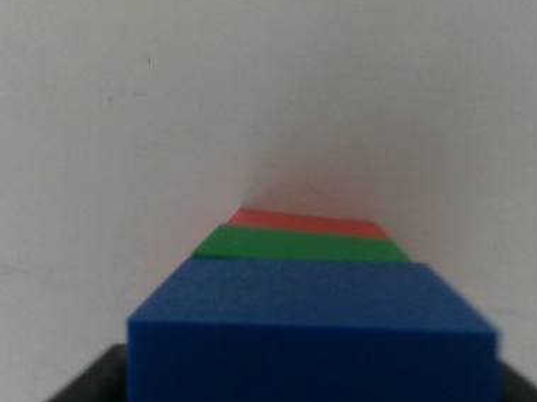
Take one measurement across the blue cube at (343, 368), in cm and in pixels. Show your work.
Physical span ≈ 5.5 cm
Endpoints: (129, 368), (499, 368)
Apparent span = 499 - 129 = 370 px
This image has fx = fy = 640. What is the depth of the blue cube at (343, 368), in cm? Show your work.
Distance from the camera = focal length × physical span / apparent span = 640 × 5.5 / 370 = 9.5 cm
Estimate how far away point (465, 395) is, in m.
0.095
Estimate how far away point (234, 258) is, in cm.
14.5
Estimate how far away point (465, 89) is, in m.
0.224
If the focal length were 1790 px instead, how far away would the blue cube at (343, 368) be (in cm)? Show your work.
Distance from the camera = focal length × physical span / apparent span = 1790 × 5.5 / 370 = 26.6 cm
